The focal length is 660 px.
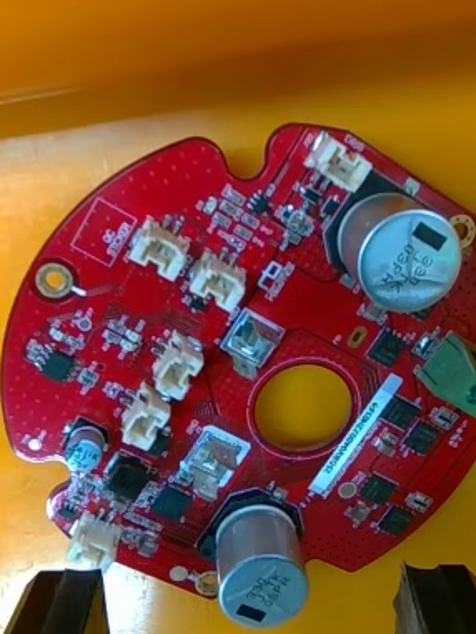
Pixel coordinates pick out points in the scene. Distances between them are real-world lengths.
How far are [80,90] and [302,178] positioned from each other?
4.3cm

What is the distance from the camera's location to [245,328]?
0.367 ft

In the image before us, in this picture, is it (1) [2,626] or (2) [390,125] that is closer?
(2) [390,125]

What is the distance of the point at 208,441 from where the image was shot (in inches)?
4.74

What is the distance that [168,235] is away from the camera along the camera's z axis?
0.104 m

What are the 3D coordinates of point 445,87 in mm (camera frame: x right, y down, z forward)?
(36, -40, 111)

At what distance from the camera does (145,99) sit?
4.49 inches

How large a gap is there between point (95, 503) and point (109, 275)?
0.148 ft

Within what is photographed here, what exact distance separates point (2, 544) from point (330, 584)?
70 mm

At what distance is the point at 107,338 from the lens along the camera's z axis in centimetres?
11.2

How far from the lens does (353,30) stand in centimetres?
10.7

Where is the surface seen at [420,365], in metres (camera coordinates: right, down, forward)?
(0.034, 0.009, 0.122)

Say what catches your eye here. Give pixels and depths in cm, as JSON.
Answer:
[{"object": "circuit board", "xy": [267, 365], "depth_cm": 11.7}]

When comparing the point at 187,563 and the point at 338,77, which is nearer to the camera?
the point at 338,77

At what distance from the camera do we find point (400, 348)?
0.119 meters

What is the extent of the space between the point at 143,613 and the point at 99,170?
0.312 feet

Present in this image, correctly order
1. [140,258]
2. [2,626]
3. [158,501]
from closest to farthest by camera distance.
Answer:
[140,258] → [158,501] → [2,626]

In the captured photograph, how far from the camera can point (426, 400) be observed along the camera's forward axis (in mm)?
125
